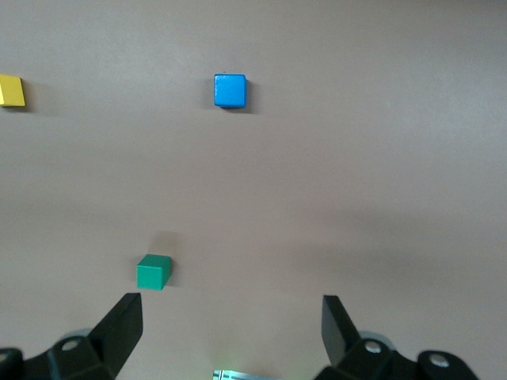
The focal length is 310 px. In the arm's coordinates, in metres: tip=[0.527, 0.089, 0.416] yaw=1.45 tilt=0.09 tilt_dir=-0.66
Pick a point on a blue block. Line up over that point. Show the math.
Blue block: at (230, 85)
Going straight down, the gripper lands at: (257, 180)
Error right in the picture ~ -0.042 m
Error up in the picture ~ 0.164 m
Picture right, in the arm's axes = (cos(yaw), sin(yaw)) = (cos(1.45), sin(1.45)) = (0.121, 0.993)
Picture up, in the arm's axes = (-sin(yaw), cos(yaw)) = (-0.993, 0.121)
Move = error right * picture right + error up * picture up = -0.042 * (0.121, 0.993) + 0.164 * (-0.993, 0.121) = (-0.168, -0.022) m
Target = tip + move = (0.527, 0.089) + (-0.168, -0.022) = (0.359, 0.067) m
Length of the move = sqrt((-0.168)**2 + (-0.022)**2) = 0.169 m
Lined up before moving (within 0.02 m)? 0.169 >= 0.02, so no
